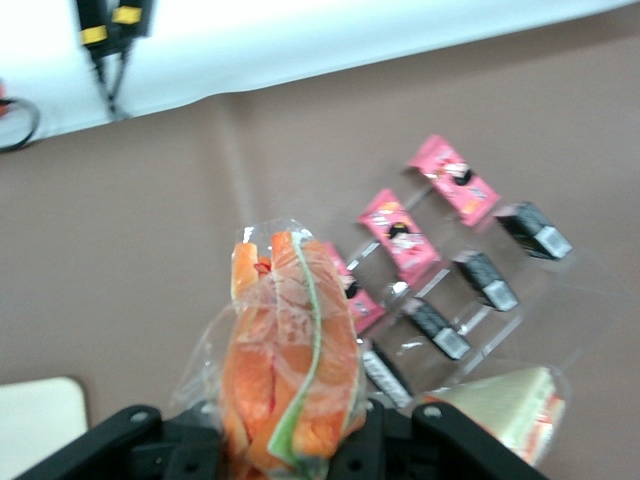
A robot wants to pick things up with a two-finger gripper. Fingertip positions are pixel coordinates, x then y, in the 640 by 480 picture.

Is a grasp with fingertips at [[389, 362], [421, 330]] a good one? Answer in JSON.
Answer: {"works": false, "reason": "finger_hits_object"}

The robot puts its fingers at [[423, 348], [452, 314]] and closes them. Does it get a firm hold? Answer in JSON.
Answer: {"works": true}

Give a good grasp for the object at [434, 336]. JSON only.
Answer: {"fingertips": [[417, 342], [448, 310]]}

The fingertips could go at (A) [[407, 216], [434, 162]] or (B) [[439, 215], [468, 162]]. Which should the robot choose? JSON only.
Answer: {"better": "B", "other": "finger_hits_object"}

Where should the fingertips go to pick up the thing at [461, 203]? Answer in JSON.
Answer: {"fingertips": [[425, 200], [469, 165]]}

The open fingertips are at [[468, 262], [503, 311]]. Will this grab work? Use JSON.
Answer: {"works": false, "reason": "finger_hits_object"}

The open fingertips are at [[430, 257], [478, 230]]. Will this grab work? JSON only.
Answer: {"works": false, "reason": "slips"}

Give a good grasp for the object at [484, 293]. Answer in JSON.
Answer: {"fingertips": [[468, 311], [495, 251]]}

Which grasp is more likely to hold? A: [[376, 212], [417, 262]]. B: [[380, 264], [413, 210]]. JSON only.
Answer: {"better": "B", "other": "too_narrow"}

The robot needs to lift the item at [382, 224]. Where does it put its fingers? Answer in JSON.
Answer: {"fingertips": [[377, 252], [416, 222]]}

